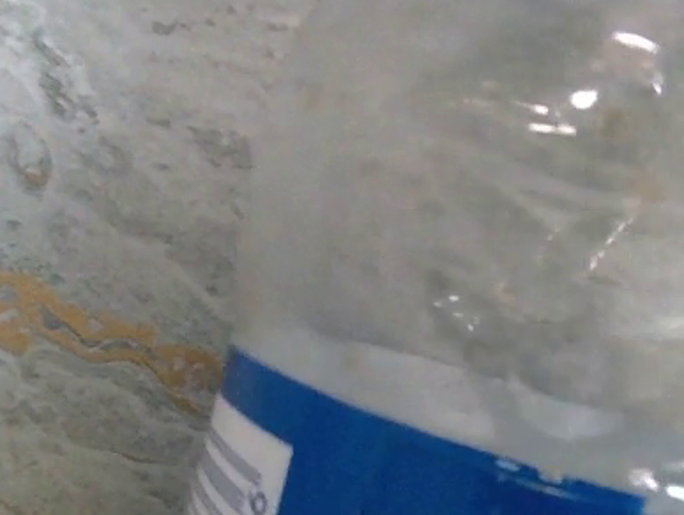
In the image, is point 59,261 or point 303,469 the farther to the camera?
point 59,261

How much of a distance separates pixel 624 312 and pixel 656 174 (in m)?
0.020

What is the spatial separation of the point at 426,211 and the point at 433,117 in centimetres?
1.2

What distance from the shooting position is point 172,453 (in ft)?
0.301

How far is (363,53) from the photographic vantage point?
0.091 metres

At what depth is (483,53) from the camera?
0.304ft

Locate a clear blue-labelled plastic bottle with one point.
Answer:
(557, 239)

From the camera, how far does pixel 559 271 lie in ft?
0.300

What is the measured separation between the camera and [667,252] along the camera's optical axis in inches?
3.73

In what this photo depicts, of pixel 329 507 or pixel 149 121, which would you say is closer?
pixel 329 507

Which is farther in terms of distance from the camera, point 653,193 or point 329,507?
point 653,193

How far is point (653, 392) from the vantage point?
0.089 m

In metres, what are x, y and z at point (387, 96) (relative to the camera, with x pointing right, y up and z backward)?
(0.006, 0.021, -0.092)

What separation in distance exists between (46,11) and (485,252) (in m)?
0.062

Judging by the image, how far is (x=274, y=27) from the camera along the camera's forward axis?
0.090 m

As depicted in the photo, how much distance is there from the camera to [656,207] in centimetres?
9.5

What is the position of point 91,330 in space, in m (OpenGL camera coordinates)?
(-0.032, -0.009, -0.090)
